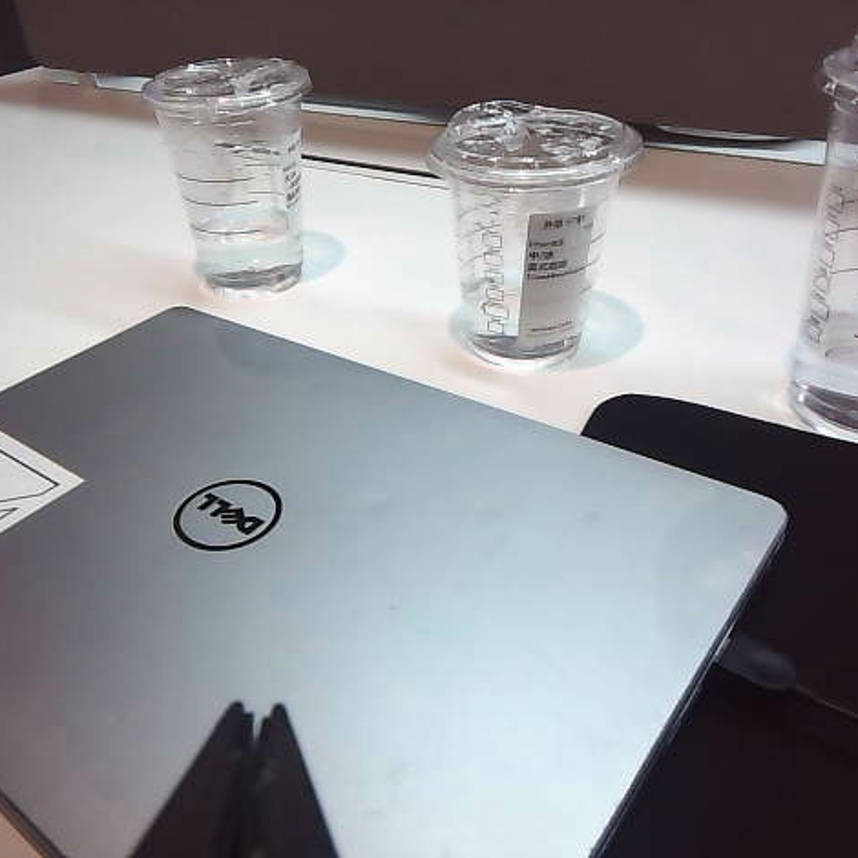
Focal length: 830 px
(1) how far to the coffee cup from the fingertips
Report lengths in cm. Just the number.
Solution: 40.9
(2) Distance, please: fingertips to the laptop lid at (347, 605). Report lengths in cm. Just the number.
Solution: 16.8
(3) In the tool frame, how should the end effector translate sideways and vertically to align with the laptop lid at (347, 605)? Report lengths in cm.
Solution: 0.9 right and 10.6 down
